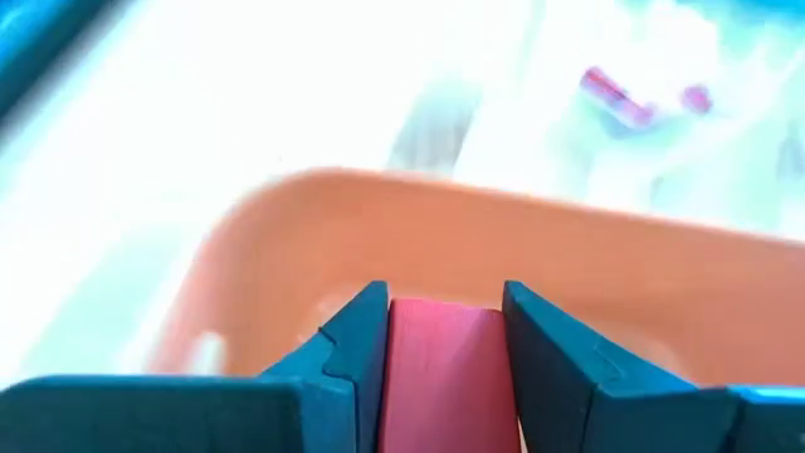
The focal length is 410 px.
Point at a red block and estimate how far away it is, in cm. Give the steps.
Location: (448, 391)
Edges: (386, 376), (510, 376)
Apparent size = 510 - 386 = 124 px
Actual size ≈ 2.6 cm
Depth = focal length × actual size / apparent size = 410 × 2.6 / 124 = 8.6 cm
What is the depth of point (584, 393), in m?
0.062
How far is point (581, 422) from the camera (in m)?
0.063
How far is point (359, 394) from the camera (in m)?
0.065
